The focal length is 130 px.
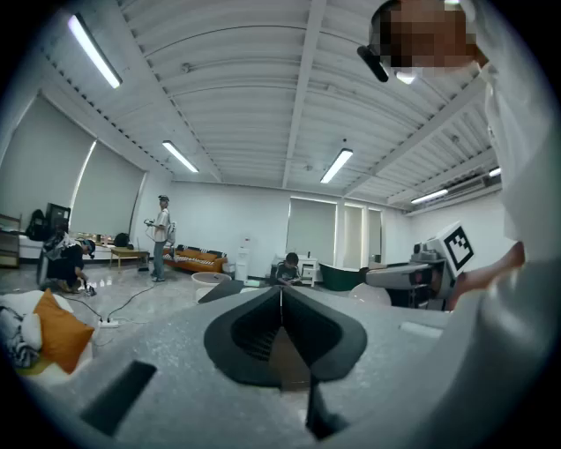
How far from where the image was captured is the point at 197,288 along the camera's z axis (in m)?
1.69

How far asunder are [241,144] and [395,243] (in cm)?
572.9

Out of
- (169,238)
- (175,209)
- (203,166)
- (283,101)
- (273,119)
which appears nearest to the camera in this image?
(283,101)

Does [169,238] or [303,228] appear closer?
[169,238]

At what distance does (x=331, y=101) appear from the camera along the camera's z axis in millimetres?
1274

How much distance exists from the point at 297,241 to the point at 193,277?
2.85 metres

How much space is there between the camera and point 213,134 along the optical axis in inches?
80.89

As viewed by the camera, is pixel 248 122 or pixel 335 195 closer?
pixel 248 122

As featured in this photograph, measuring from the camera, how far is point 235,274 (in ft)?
10.85

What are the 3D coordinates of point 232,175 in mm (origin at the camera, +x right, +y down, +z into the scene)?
(-1449, -1459, 3732)

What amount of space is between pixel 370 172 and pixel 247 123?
2.77 metres

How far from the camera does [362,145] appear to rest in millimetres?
1957

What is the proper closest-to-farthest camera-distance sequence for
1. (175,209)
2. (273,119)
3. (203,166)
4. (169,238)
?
(273,119), (169,238), (203,166), (175,209)

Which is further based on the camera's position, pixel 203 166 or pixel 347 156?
pixel 203 166

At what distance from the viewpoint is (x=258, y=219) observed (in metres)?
3.90

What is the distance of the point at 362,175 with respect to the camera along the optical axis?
114.36 inches

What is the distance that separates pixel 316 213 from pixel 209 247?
3455 mm

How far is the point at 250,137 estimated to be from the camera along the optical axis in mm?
2135

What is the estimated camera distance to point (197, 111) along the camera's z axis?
149.7 centimetres

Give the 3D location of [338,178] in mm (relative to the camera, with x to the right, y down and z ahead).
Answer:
(1549, -1228, 3284)

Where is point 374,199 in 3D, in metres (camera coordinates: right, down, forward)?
(3.169, -0.822, 3.895)

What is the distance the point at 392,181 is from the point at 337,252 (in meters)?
2.55

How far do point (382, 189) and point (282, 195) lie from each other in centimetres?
309.1
